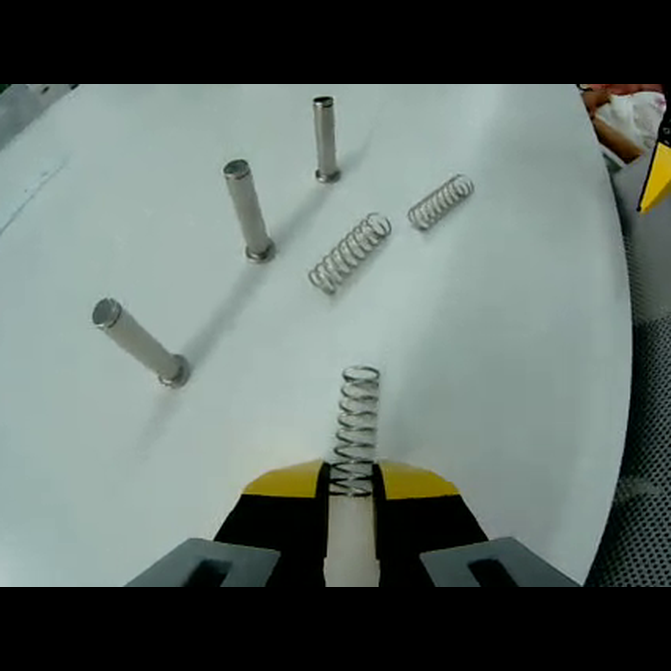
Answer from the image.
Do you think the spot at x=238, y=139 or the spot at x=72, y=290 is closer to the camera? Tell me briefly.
Going with the spot at x=72, y=290.
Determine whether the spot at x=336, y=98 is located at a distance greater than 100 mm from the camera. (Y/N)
Y
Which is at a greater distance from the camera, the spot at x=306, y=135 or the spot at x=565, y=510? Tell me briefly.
The more distant is the spot at x=306, y=135.
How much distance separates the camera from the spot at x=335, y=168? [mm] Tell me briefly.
Around 198 mm.
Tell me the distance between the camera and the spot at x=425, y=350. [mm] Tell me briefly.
Around 149 mm.
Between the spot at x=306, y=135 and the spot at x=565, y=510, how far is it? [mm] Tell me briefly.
Somewhere around 302 mm.
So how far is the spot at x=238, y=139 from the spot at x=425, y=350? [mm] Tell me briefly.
It comes to 230 mm.
